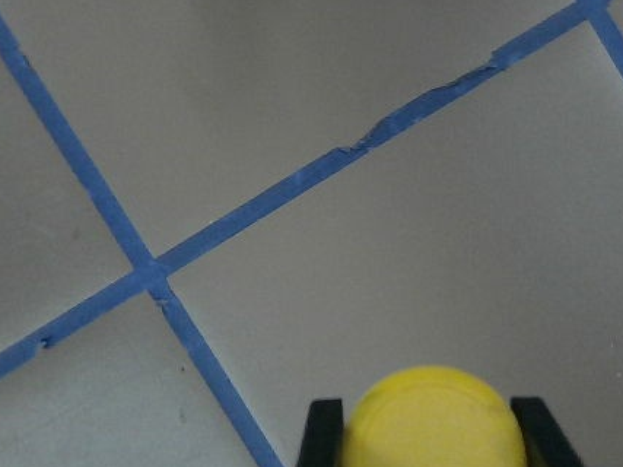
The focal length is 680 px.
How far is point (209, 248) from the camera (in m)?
0.314
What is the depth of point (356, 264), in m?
0.317
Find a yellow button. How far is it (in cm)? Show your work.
Pixel: (434, 457)
Endpoints: (342, 456), (524, 456)
Apparent span = 524 − 342 = 182 px
Actual span ≈ 3.7 cm
Depth = focal length × actual span / apparent span = 680 × 3.7 / 182 = 13.8 cm
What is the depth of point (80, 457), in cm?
31.5
